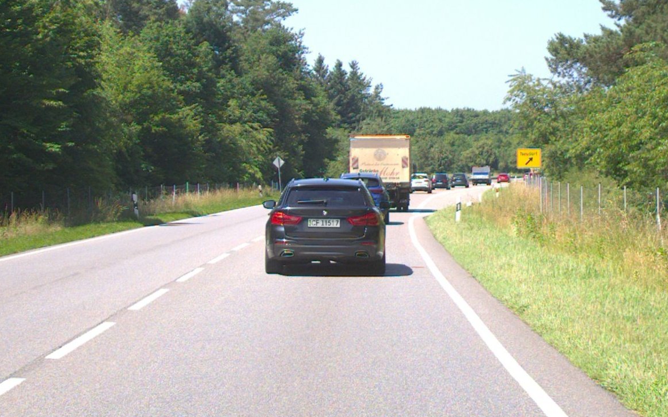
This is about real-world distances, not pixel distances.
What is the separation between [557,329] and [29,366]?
233 inches

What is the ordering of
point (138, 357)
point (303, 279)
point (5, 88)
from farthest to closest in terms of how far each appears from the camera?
point (5, 88), point (303, 279), point (138, 357)

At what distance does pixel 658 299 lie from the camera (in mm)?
23180

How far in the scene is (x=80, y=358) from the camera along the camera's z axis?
16.3m

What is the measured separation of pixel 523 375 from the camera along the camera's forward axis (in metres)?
15.1

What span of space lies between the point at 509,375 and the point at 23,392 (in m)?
3.75

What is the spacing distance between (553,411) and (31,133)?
47506 mm

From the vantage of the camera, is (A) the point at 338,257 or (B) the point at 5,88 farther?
(B) the point at 5,88

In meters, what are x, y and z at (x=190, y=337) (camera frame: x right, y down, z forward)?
(-1.33, 1.19, 18.33)

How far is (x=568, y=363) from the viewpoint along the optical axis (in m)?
16.0

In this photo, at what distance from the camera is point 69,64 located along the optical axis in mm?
67493

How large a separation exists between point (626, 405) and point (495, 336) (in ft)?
18.1

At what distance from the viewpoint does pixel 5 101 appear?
5920 cm

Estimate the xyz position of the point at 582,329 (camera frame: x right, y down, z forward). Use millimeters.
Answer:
(2310, 1123, 18340)

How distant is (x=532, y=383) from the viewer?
47.2ft

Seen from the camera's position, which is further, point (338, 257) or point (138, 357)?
point (338, 257)

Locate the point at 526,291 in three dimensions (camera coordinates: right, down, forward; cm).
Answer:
(234, 100, 2393)

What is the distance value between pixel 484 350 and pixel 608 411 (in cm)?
446

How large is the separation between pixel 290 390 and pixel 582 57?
4623 cm

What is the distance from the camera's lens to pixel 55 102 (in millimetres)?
57768

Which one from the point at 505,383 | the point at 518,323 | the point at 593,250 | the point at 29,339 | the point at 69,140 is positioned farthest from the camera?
the point at 69,140

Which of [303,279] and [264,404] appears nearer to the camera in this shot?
[264,404]

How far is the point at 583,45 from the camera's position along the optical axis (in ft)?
195
